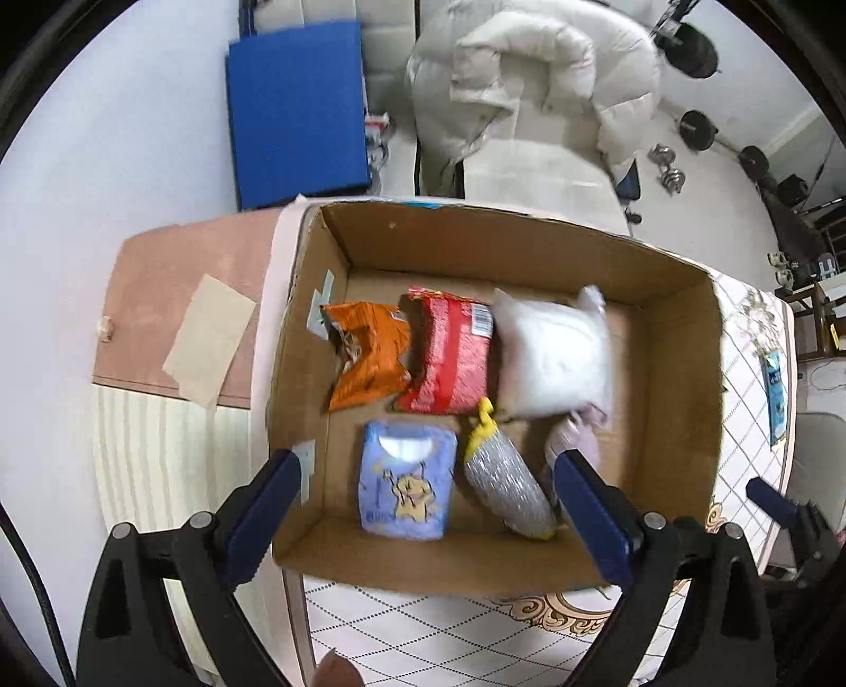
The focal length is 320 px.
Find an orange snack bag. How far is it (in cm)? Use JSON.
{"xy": [370, 360], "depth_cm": 22.7}
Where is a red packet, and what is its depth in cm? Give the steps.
Pixel: (455, 354)
Endpoints: (441, 415), (450, 293)
Size in the image = √((450 - 441)² + (415 - 293)²) = 122 px
True size ≈ 10.2 cm
Depth = focal length × true size / size in the image = 320 × 10.2 / 122 = 26.8 cm
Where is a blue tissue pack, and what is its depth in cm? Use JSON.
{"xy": [407, 481], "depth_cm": 24.6}
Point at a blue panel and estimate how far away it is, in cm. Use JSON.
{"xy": [296, 111], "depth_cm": 49.2}
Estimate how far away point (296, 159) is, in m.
0.55
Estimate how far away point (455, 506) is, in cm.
27.4
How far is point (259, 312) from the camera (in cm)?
30.2
